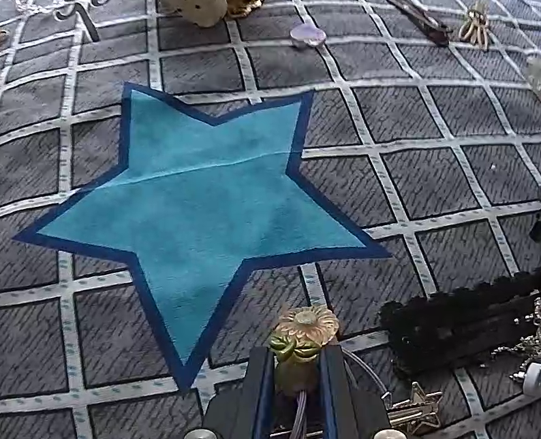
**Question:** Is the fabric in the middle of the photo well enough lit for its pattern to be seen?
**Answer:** Yes, its pattern is clearly visible

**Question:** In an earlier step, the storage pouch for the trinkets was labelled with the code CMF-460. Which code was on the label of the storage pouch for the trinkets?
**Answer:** CMF-460

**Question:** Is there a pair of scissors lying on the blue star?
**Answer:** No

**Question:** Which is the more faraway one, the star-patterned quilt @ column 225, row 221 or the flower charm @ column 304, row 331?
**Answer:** the star-patterned quilt

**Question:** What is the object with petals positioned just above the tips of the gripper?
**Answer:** A flower-shaped ornament

